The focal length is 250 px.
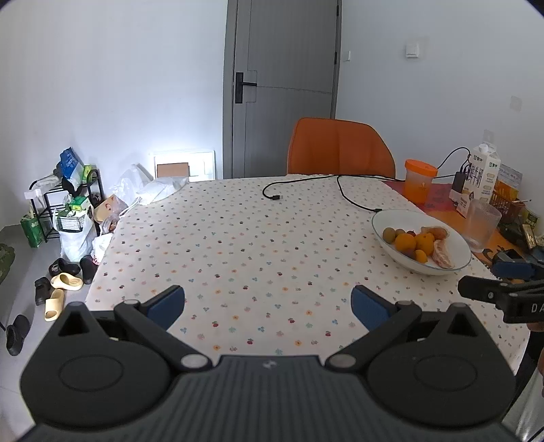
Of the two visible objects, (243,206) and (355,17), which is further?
(355,17)

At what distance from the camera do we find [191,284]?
330 millimetres

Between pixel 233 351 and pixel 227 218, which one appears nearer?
pixel 233 351

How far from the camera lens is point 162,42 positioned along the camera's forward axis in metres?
1.293

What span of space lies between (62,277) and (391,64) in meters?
2.375

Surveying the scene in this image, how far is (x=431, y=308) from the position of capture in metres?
0.295

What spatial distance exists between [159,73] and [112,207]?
1.020 metres

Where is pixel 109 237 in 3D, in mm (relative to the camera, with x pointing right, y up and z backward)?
(-1019, -68, -1385)

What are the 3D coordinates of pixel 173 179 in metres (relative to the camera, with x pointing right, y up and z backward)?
(-0.242, 0.120, -0.599)

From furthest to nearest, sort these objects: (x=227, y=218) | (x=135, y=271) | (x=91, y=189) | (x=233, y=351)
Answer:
(x=91, y=189), (x=227, y=218), (x=135, y=271), (x=233, y=351)

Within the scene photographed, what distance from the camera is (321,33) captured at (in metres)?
1.501

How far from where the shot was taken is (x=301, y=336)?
0.266m

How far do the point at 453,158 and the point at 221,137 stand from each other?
4.996 ft

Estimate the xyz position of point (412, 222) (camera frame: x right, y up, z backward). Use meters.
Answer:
(0.302, 0.009, -0.473)

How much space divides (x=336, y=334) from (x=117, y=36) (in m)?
2.067

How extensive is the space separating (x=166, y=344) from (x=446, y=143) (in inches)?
49.94

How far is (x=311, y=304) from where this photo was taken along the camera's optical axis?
30.8 cm

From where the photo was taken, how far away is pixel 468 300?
0.981ft

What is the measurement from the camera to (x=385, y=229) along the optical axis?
43.0 cm

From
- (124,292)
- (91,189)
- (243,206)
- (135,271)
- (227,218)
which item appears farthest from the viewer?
(91,189)

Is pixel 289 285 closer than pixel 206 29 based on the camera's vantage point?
Yes

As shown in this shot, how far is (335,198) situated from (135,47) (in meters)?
1.742

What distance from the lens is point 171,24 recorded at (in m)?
1.240
